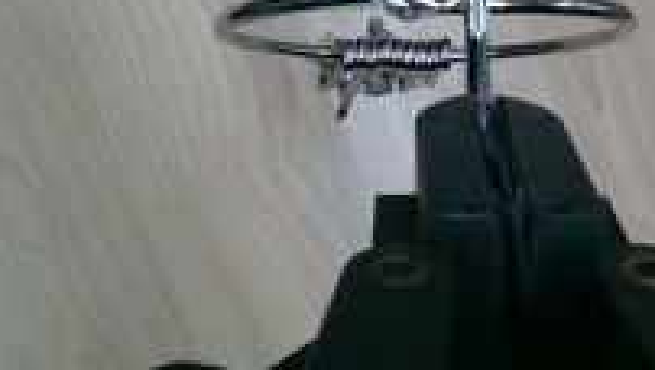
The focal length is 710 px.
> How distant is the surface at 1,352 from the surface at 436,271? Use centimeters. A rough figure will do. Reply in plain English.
A string stretched from the surface at 436,271 to the surface at 1,352 would measure 32 centimeters.
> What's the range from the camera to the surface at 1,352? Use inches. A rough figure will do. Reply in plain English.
The z-distance from the camera to the surface at 1,352 is 13 inches.
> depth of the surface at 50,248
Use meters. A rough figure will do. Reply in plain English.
Along the camera's viewing axis, the surface at 50,248 is 0.34 meters out.
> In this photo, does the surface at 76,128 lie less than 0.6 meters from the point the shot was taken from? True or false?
true
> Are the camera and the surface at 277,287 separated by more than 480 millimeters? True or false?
false
